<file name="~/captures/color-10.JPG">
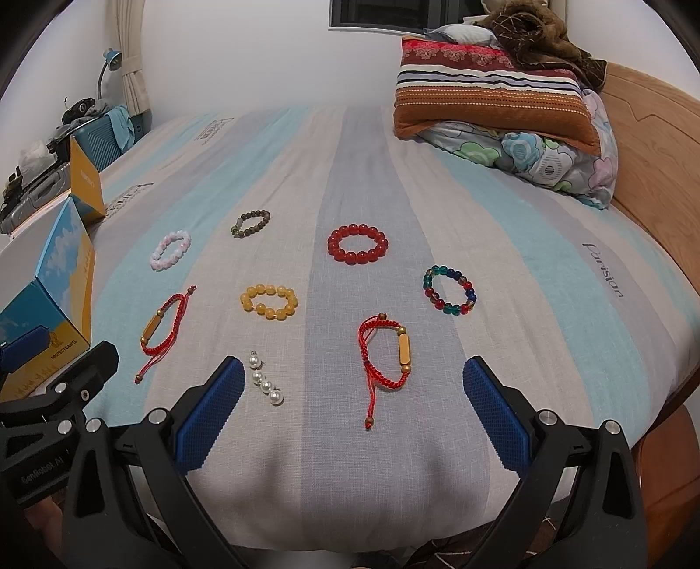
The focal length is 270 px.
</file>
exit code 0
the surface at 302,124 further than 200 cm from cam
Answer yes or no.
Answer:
No.
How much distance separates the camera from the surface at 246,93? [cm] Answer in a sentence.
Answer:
The estimated depth of the surface at 246,93 from the camera is 92.4 cm.
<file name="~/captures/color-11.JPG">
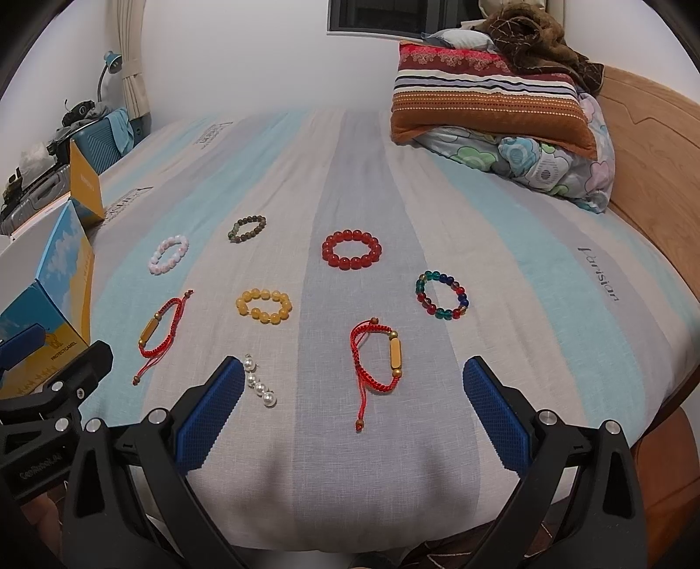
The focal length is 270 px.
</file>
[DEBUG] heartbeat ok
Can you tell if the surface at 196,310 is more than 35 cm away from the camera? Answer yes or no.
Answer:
No.
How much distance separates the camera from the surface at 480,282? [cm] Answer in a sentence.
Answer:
The surface at 480,282 lies at roughly 31.1 cm from the camera.
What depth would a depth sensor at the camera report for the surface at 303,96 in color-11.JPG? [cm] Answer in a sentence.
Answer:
Seen from the camera, the surface at 303,96 in color-11.JPG lies at a depth of 96.4 cm.
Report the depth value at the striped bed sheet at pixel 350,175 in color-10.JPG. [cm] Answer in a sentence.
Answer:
The distance between the lens and the striped bed sheet at pixel 350,175 in color-10.JPG is 51.5 cm.
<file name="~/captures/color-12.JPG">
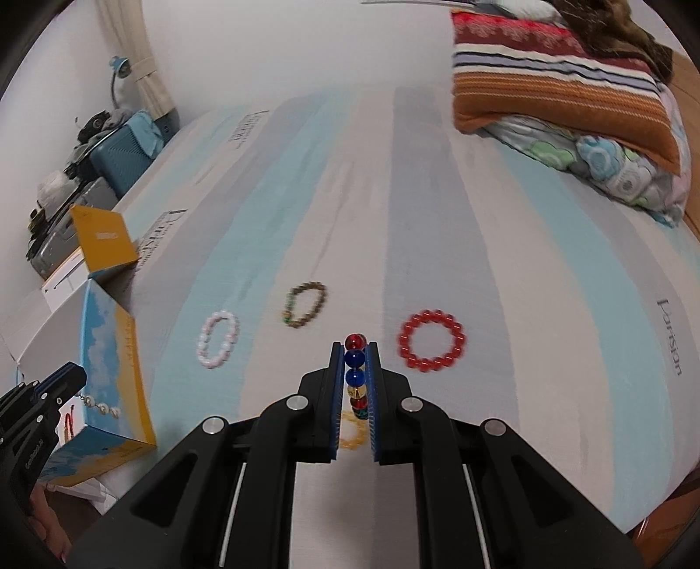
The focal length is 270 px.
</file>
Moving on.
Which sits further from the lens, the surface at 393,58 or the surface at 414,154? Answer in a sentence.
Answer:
From the camera's viewpoint, the farther of the surface at 414,154 and the surface at 393,58 is the surface at 393,58.
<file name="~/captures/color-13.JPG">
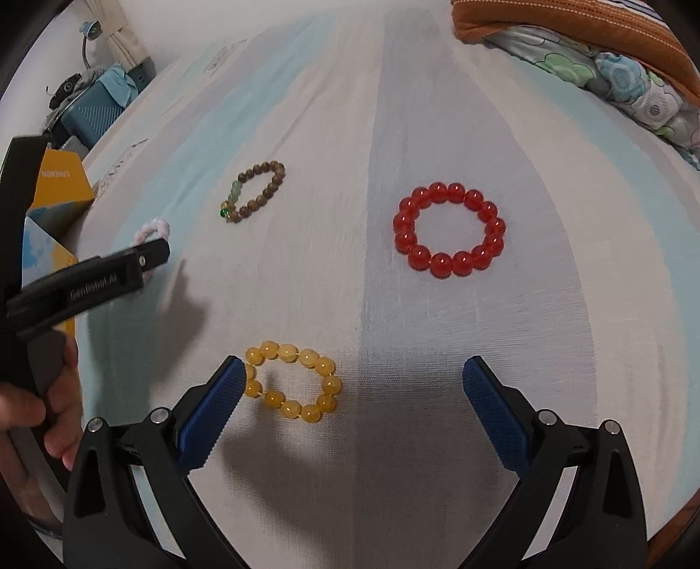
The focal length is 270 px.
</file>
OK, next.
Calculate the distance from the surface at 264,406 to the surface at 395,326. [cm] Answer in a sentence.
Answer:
The distance separating the surface at 264,406 and the surface at 395,326 is roughly 8.4 cm.
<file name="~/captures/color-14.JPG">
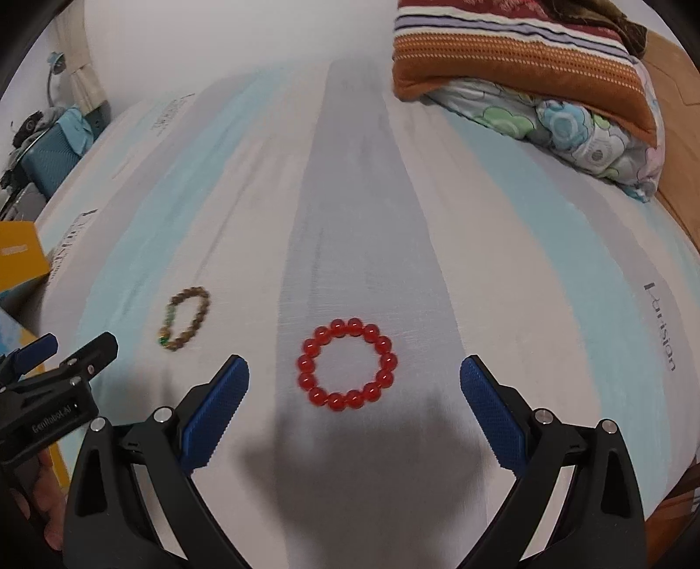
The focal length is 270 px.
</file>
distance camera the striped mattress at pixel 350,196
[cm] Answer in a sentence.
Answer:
In camera coordinates, the striped mattress at pixel 350,196 has a depth of 31.3 cm.
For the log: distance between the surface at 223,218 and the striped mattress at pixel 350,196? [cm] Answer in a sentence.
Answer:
From the surface at 223,218 to the striped mattress at pixel 350,196 it is 15.9 cm.
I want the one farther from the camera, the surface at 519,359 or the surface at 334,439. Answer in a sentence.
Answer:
For the surface at 519,359 versus the surface at 334,439, the deeper object is the surface at 519,359.
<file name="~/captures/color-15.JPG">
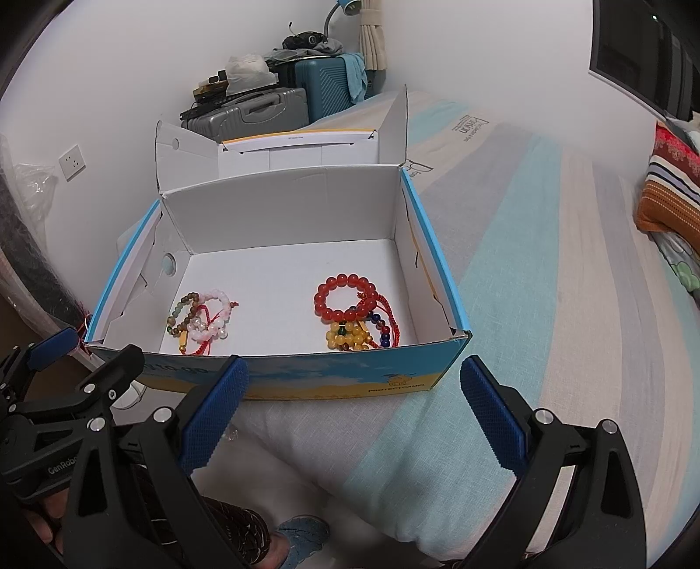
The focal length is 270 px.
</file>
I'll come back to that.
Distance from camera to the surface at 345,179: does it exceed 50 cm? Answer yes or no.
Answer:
No.
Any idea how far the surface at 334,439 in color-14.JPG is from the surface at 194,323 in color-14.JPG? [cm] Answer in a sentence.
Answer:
From the surface at 334,439 in color-14.JPG to the surface at 194,323 in color-14.JPG it is 15.3 cm.
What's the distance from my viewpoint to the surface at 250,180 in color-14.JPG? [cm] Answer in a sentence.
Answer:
Seen from the camera, the surface at 250,180 in color-14.JPG lies at a depth of 34.3 cm.
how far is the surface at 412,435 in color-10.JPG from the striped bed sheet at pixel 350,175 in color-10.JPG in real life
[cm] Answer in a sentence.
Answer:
The actual distance between the striped bed sheet at pixel 350,175 in color-10.JPG and the surface at 412,435 in color-10.JPG is close to 47.9 cm.
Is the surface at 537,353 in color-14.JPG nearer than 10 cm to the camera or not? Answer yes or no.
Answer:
No.
